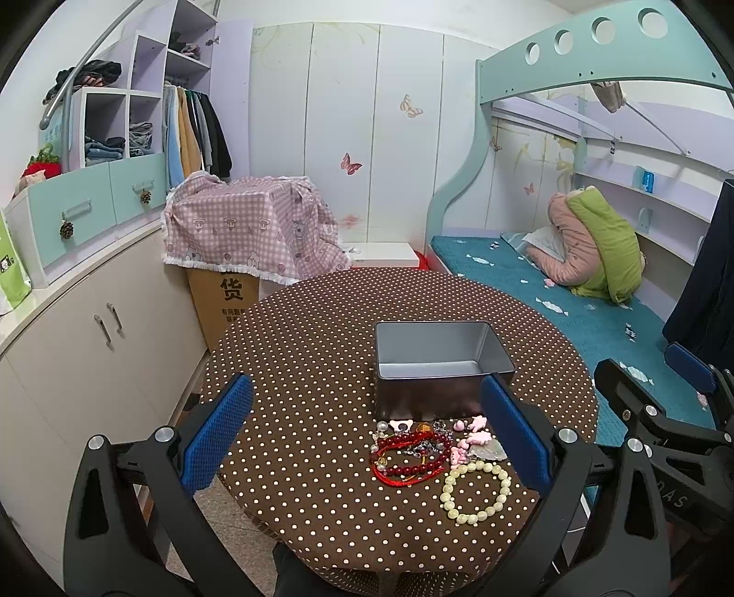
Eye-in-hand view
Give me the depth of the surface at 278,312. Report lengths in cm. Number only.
45.7
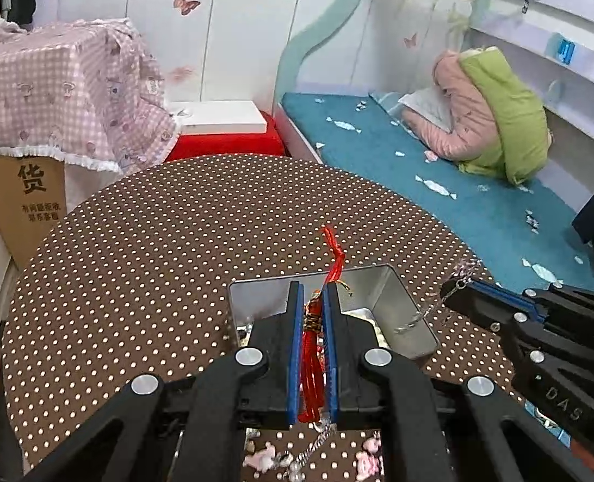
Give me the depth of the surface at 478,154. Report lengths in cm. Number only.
120.9
